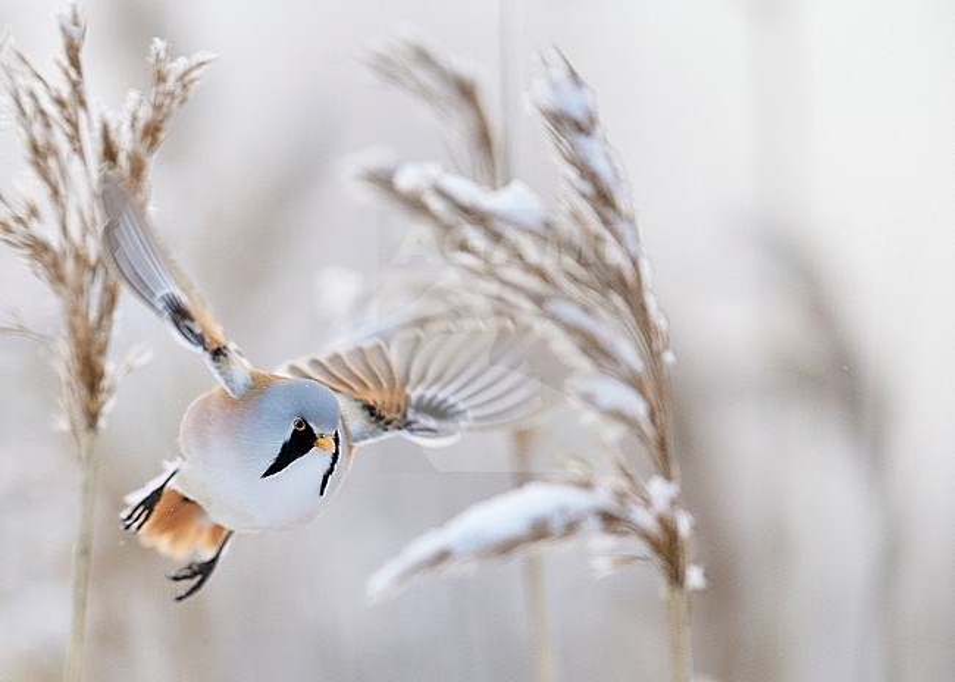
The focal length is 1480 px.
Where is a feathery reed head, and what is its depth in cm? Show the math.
Pixel: (559, 297)
Edge pixels: (431, 50), (616, 562)
Apparent size = sqrt((616 - 431)**2 + (562 - 50)**2) = 544 px
True size ~ 14.0 cm
Depth = focal length * true size / apparent size = 1480 * 14.0 / 544 = 38.1 cm
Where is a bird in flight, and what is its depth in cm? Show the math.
Pixel: (293, 409)
Edge pixels: (187, 412), (537, 397)
Apparent size = sqrt((537 - 187)**2 + (412 - 397)**2) = 350 px
True size ~ 8.7 cm
Depth = focal length * true size / apparent size = 1480 * 8.7 / 350 = 36.8 cm
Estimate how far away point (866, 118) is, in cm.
40.7
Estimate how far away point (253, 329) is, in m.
0.368
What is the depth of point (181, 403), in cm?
36.6
